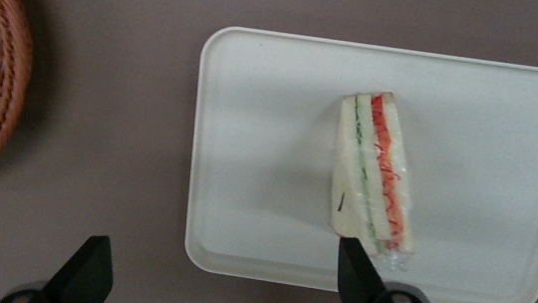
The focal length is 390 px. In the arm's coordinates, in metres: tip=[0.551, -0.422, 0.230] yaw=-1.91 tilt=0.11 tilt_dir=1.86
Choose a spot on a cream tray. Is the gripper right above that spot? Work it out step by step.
Cream tray: pixel (264, 132)
Spot straight below the gripper: (262, 118)
Error right in the picture ~ 0.001 m
Error up in the picture ~ -0.015 m
Picture right, in the arm's axes = (cos(yaw), sin(yaw)) = (cos(-1.91), sin(-1.91)) = (-0.333, -0.943)
Picture up, in the arm's axes = (-sin(yaw), cos(yaw)) = (0.943, -0.333)
Move = error right * picture right + error up * picture up = 0.001 * (-0.333, -0.943) + (-0.015) * (0.943, -0.333) = (-0.014, 0.004) m
Goal = tip + move = (0.551, -0.422) + (-0.014, 0.004) = (0.537, -0.418) m
Distance to move = sqrt((-0.014)**2 + 0.004**2) = 0.015 m
Lined up (within 0.02 m)? 0.015 < 0.02, so yes
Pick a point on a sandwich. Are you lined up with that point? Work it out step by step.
Sandwich: pixel (374, 173)
Spot straight below the gripper: (262, 118)
Error right in the picture ~ 0.097 m
Error up in the picture ~ -0.032 m
Picture right, in the arm's axes = (cos(yaw), sin(yaw)) = (cos(-1.91), sin(-1.91)) = (-0.333, -0.943)
Picture up, in the arm's axes = (-sin(yaw), cos(yaw)) = (0.943, -0.333)
Move = error right * picture right + error up * picture up = 0.097 * (-0.333, -0.943) + (-0.032) * (0.943, -0.333) = (-0.062, -0.081) m
Goal = tip + move = (0.551, -0.422) + (-0.062, -0.081) = (0.489, -0.503) m
Distance to move = sqrt((-0.062)**2 + (-0.081)**2) = 0.102 m
Lined up (within 0.02 m)? 0.102 >= 0.02, so no
